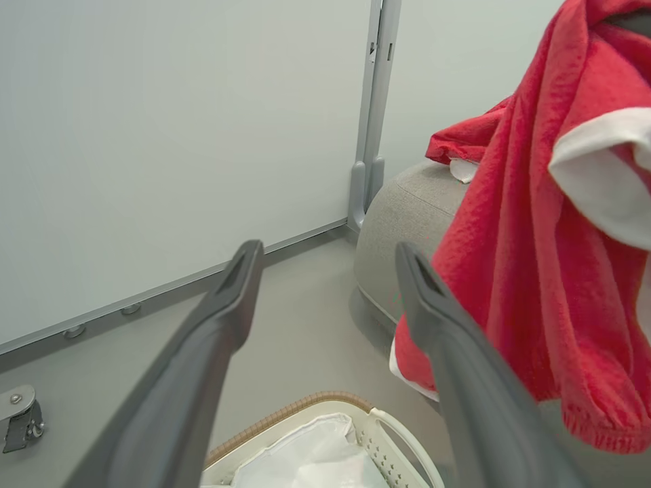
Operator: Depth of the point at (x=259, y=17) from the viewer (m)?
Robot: 0.516
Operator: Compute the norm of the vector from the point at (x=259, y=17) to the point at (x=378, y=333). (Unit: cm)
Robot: 62.2
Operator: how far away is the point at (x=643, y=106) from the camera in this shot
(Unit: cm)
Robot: 12.0
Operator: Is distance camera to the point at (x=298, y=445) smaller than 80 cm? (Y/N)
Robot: Y
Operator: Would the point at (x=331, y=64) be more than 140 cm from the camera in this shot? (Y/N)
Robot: N
